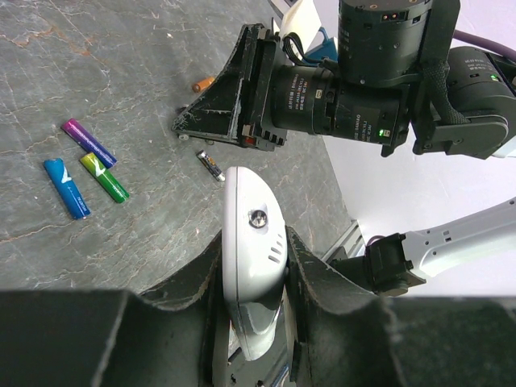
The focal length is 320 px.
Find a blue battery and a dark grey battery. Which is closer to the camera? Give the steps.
Blue battery: at (56, 169), depth: about 20.5 cm
Dark grey battery: at (206, 160), depth: about 34.8 cm
Compare the depths: 20.5 < 34.8
Closer to the camera: blue battery
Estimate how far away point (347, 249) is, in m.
0.705
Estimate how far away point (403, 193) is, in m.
0.780
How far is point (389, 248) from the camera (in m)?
0.500
